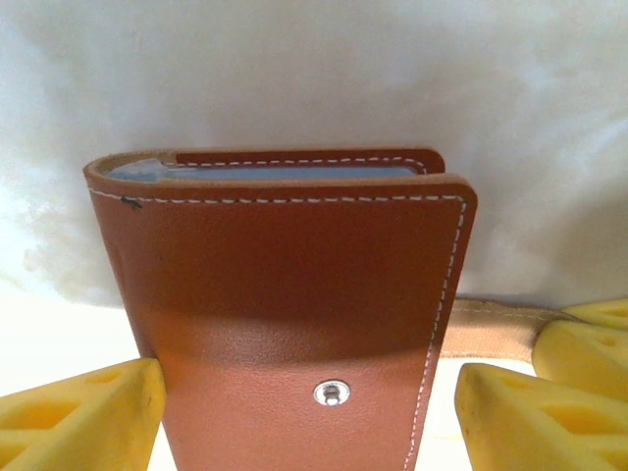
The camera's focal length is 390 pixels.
Of pixel 152,318 and pixel 556,429, the camera is farther from pixel 152,318.
The card holder at 295,266 appears at a camera distance of 3.0 in.
Between pixel 606,408 and pixel 517,200, the one lying at greater depth is pixel 517,200.
